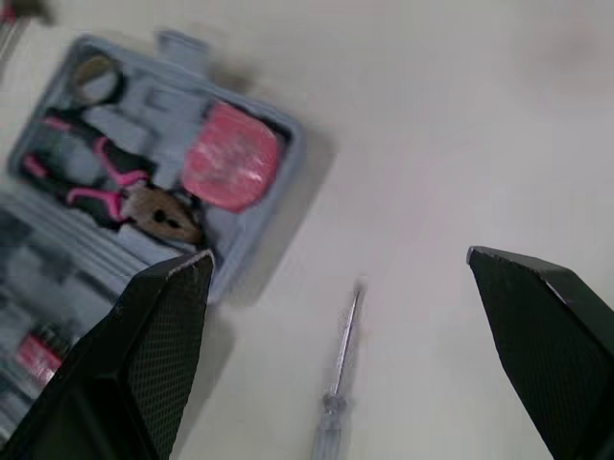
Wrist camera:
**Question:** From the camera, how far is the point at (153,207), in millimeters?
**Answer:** about 236 mm

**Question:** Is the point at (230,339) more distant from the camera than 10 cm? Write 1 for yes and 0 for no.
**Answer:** 1

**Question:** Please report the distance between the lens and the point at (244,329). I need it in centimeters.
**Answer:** about 22.3 cm

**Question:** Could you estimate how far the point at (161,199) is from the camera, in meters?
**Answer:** about 0.235 m

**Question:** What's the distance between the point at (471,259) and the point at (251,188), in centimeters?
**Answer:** about 14.0 cm

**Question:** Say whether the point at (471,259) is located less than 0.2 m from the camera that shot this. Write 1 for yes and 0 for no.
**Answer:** 1

